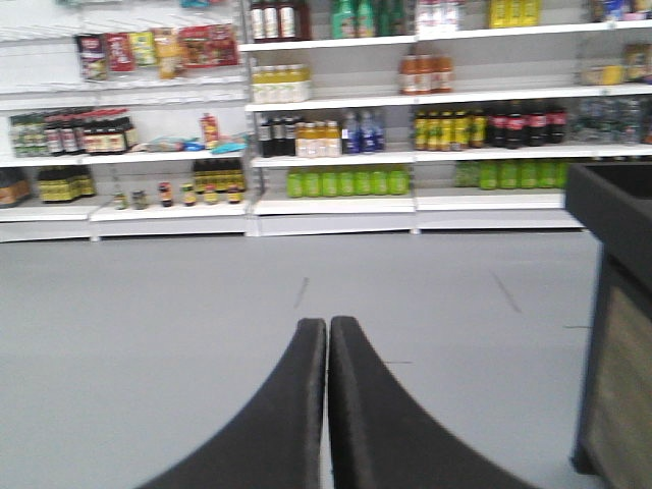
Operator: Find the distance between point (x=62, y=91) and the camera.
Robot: About 3.01 meters
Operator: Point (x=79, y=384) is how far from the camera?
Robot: About 1.66 meters
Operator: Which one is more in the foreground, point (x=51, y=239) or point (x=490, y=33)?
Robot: Point (x=490, y=33)
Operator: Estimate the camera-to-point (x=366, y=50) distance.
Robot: About 2.77 meters
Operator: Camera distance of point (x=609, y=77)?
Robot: About 2.50 meters
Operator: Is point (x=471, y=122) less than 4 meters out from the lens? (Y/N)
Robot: Y
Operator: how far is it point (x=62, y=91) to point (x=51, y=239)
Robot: About 0.88 meters
